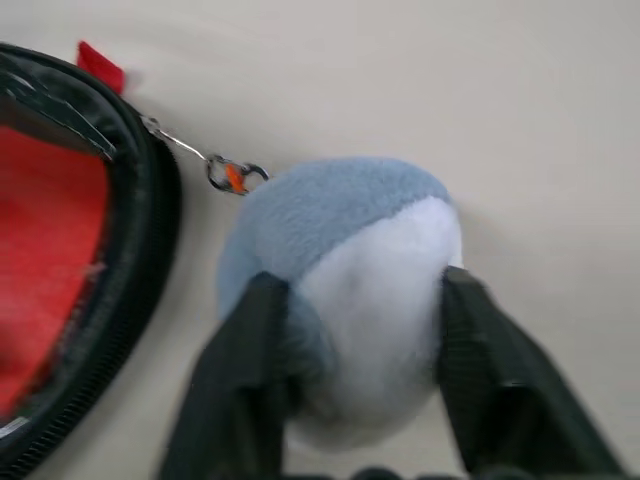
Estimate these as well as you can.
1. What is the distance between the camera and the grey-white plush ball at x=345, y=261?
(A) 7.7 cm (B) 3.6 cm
(A)
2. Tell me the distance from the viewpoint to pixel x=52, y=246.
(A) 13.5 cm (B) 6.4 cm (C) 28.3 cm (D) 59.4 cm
(A)
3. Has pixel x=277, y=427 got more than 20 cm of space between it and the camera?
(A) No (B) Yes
(A)
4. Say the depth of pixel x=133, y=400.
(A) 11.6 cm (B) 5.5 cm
(A)
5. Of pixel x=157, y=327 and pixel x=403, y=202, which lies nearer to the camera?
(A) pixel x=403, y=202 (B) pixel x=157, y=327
(A)
